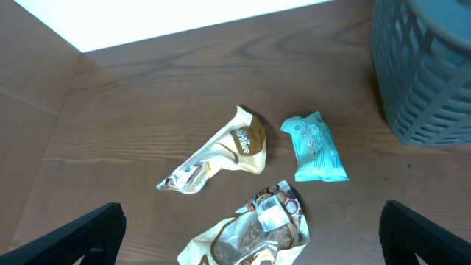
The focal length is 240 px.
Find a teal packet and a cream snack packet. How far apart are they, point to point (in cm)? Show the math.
Teal packet: at (319, 163), depth ≈ 35.7 cm
Cream snack packet: at (232, 151), depth ≈ 39.8 cm
Gap in the image plane ≈ 13.2 cm
Depth gap = 39.8 - 35.7 = 4.1 cm
Distance = sqrt(gap in the image plane^2 + depth gap^2) = sqrt(13.2^2 + 4.1^2) = 13.8 cm
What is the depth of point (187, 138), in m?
0.494
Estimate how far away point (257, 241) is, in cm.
33.8
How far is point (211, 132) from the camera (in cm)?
48.2
